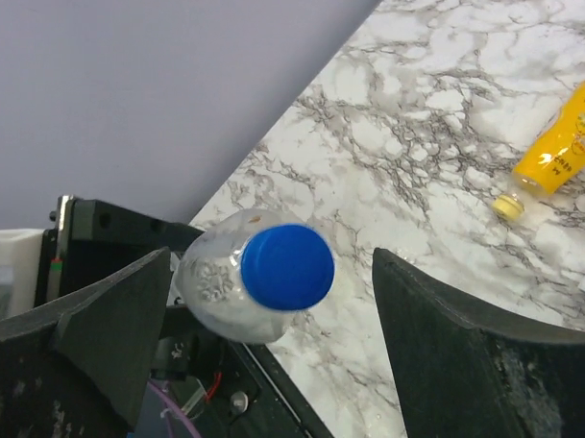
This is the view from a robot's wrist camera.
<question>Would it be a mistake to describe the blue cap at column 286, row 262 as being to the left of the yellow bottle at column 557, row 155 in this photo?</question>
<answer>No</answer>
<question>Suppose the yellow cap at column 508, row 207 is to be moved into the blue cap at column 286, row 262's column of the photo. Is the needed shift toward the right?</question>
<answer>No</answer>
<question>In a depth map from this camera where larger values mean farther, would the yellow cap at column 508, row 207 have a smaller value than the blue cap at column 286, row 262?</question>
<answer>No</answer>
<question>Pulled directly away from the camera, would the yellow cap at column 508, row 207 lead the way ahead of the blue cap at column 286, row 262?</question>
<answer>Yes</answer>
<question>If the arm jogs its gripper a bit to the right in the camera image, does that move it toward or away from the yellow cap at column 508, row 207?</question>
<answer>Toward</answer>
